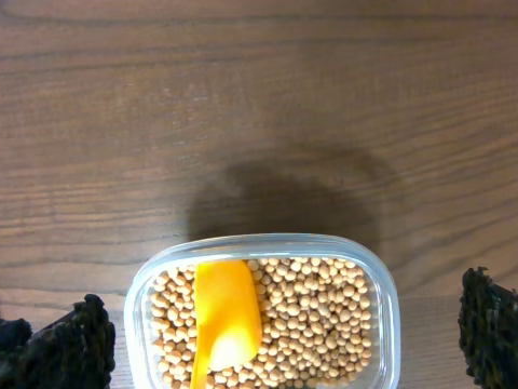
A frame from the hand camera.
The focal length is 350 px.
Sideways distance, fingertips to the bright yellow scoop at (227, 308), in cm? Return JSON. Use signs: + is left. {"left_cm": 2.6}
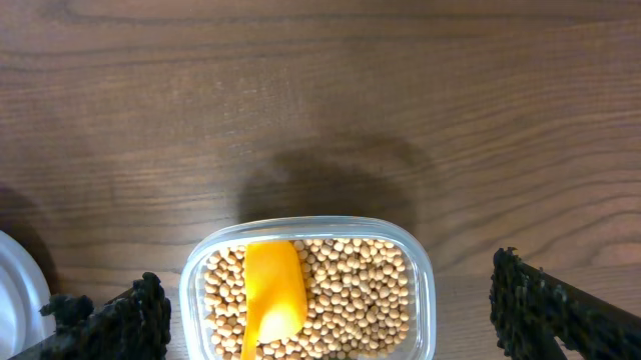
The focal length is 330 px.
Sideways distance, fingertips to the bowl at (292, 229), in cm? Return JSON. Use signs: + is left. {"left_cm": 1.6}
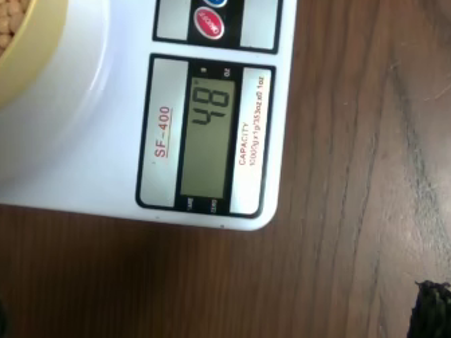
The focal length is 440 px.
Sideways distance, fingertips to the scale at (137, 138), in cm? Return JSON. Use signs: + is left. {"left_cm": 3.2}
